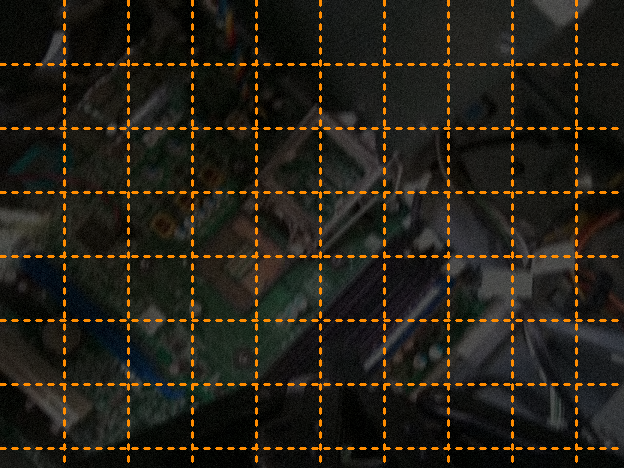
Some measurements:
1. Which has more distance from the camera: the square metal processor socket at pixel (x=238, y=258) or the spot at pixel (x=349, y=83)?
the square metal processor socket at pixel (x=238, y=258)
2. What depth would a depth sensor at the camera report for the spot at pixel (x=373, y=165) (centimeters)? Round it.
19 cm
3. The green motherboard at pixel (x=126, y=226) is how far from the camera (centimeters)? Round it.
21 cm
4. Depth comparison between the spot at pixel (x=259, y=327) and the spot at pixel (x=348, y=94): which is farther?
the spot at pixel (x=259, y=327)
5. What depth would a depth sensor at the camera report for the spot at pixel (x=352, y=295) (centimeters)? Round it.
21 cm
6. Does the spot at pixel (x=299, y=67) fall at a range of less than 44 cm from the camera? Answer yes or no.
yes
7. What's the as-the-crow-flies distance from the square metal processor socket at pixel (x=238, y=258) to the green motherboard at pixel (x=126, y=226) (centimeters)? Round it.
6 cm
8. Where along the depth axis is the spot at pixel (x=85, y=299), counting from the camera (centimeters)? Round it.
21 cm
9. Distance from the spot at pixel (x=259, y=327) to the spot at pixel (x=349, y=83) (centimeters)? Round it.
13 cm
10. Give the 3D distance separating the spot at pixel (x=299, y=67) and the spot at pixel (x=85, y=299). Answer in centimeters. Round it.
17 cm
